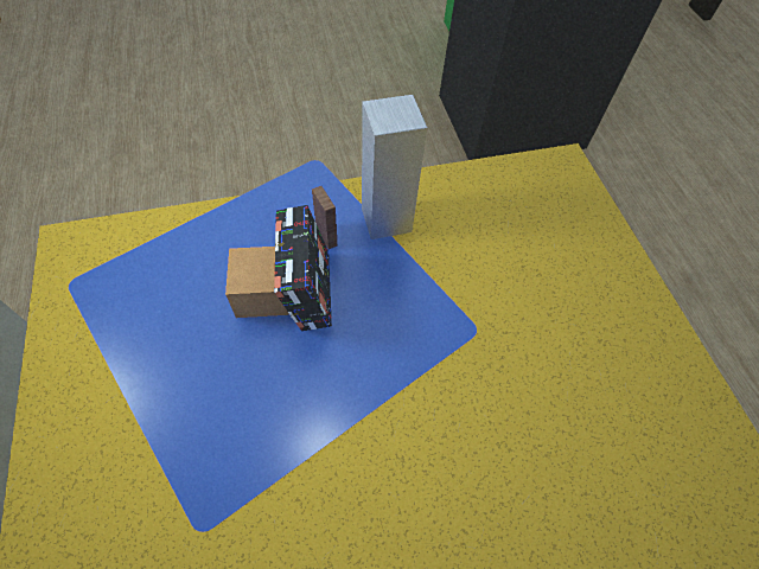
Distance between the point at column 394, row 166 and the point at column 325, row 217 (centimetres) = 12.2
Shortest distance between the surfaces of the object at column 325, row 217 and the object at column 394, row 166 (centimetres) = 5.3
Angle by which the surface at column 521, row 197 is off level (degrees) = 0
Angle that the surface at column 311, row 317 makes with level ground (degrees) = 90
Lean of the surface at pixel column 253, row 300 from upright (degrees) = 0
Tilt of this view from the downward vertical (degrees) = 32
